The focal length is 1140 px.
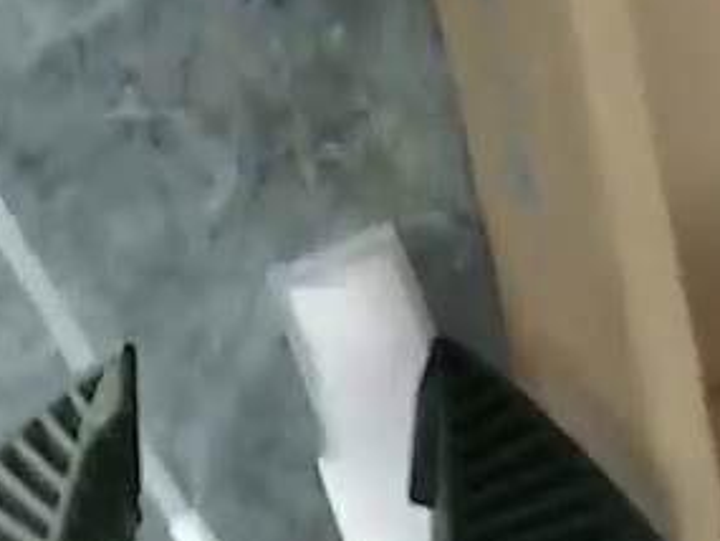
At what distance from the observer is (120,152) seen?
0.528ft

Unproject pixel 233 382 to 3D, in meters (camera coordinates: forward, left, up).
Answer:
(0.164, 0.018, -0.016)

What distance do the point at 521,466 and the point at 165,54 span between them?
0.271ft

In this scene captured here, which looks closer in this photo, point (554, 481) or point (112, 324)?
point (554, 481)

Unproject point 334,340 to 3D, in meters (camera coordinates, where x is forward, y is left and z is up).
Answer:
(0.158, 0.004, -0.010)

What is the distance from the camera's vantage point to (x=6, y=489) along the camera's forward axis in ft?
0.348

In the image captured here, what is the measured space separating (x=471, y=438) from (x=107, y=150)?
7.3 cm

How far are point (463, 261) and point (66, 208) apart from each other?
0.058 m

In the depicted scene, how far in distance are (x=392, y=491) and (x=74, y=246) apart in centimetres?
5.7

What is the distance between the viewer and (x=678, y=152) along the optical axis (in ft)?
0.607

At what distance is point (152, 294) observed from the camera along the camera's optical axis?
162 mm

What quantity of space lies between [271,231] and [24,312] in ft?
0.123

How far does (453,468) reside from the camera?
0.111 meters

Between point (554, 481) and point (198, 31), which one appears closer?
point (554, 481)

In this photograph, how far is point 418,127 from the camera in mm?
168

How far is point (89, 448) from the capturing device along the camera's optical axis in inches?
4.48

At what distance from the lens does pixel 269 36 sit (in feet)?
0.537

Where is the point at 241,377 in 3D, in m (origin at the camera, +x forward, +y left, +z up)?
(0.165, 0.017, -0.016)

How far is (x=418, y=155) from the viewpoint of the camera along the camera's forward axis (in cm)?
16.8

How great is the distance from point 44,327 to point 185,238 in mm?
24
